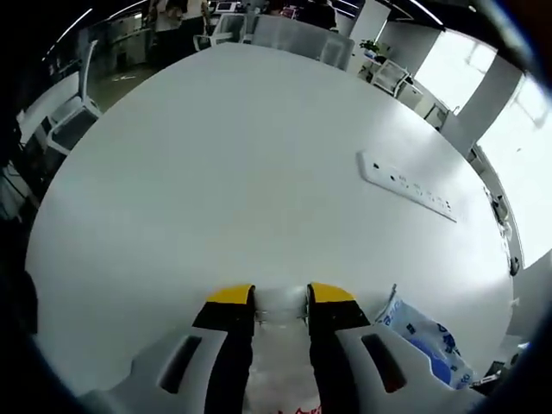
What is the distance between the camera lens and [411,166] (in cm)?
29.1

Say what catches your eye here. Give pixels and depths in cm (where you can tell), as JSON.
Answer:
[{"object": "white table", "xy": [241, 172], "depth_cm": 18.1}, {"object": "white power strip", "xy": [407, 185], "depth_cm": 24.8}, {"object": "clear water bottle", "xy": [278, 362]}]

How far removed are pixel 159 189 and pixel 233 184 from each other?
0.08 m

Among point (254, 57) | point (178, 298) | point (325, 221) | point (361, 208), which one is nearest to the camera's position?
point (178, 298)

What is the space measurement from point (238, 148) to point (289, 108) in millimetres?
133

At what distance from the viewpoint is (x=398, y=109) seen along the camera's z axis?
1.608 ft

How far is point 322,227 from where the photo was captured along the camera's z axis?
0.17m

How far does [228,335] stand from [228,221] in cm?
10.3

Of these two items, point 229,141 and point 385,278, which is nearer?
point 385,278

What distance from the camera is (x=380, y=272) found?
6.32 inches

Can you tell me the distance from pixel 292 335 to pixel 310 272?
55 mm

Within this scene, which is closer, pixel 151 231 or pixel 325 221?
pixel 151 231

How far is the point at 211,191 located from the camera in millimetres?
162

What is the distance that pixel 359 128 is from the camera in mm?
294

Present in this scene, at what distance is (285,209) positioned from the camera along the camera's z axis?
17.2 cm

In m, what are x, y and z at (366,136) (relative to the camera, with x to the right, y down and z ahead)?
(0.152, -0.123, 0.286)

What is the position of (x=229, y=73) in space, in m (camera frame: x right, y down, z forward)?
(-0.109, -0.281, 0.305)

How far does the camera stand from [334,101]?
0.33 m
